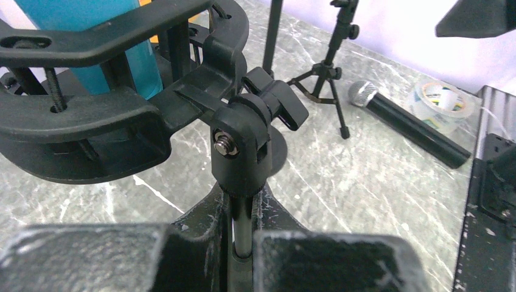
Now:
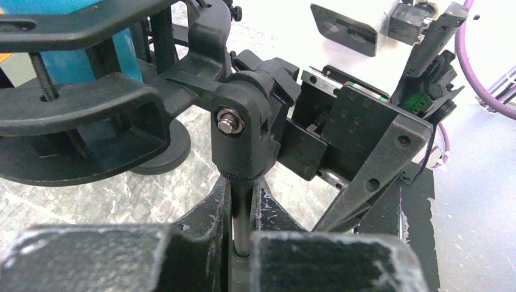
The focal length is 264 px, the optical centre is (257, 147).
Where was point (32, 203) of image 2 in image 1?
[152, 187]
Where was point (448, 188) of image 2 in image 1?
out of view
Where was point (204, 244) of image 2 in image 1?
on the gripper
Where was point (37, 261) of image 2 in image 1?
on the gripper
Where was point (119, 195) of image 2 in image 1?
hidden
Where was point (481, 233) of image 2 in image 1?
out of view
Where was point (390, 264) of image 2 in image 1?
on the gripper
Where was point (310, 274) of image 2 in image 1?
on the gripper
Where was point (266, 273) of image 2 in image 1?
on the gripper
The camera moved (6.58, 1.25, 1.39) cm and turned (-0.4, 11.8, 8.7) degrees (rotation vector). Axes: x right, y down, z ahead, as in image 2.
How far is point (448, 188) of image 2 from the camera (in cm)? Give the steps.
Match in image 1: out of view, so can't triangulate
Depth ≈ 45.0 cm
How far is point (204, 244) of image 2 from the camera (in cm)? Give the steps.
Match in image 1: it moves with the camera, so can't triangulate
Depth ≈ 4.4 cm
